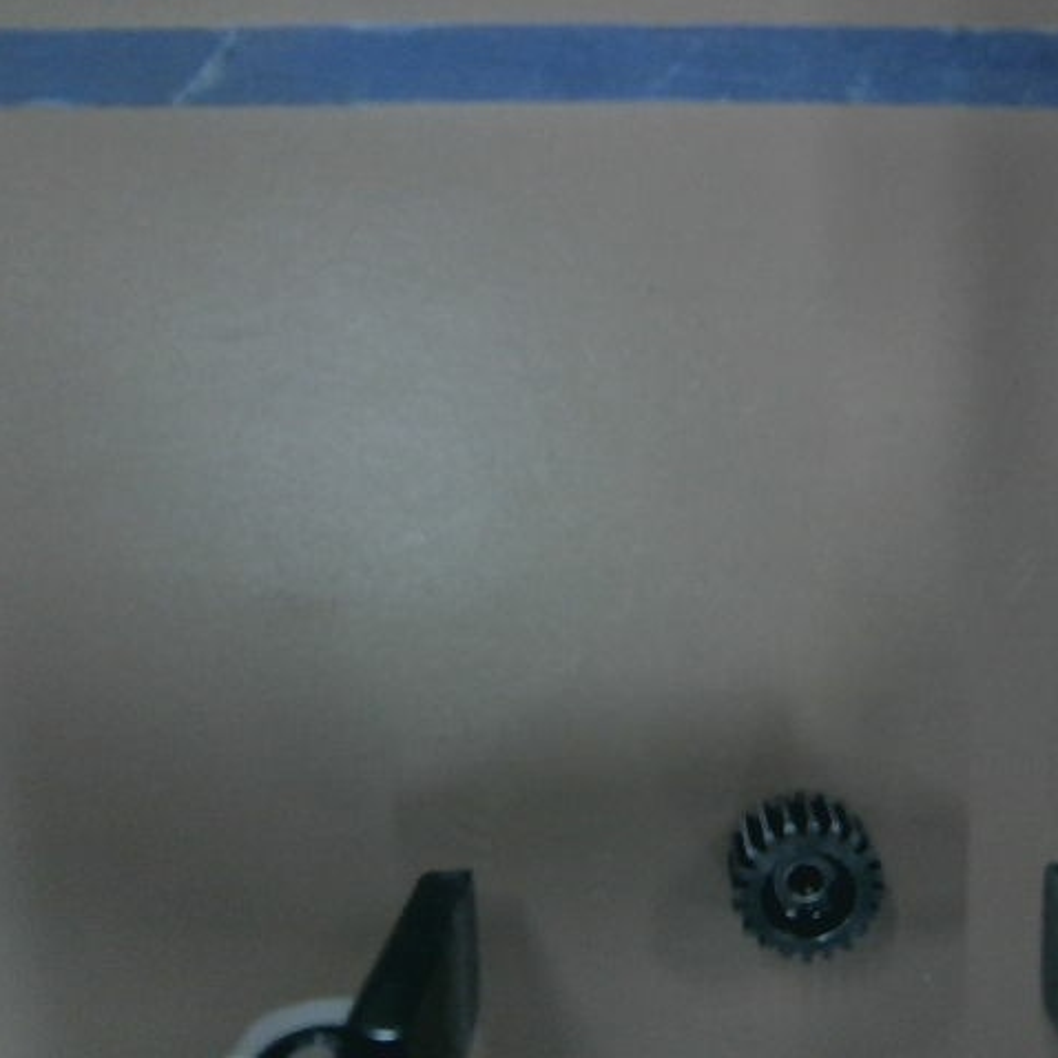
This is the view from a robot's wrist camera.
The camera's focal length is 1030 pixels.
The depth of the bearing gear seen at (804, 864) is 15.2 cm.
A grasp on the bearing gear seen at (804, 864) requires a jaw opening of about 2.2 cm.
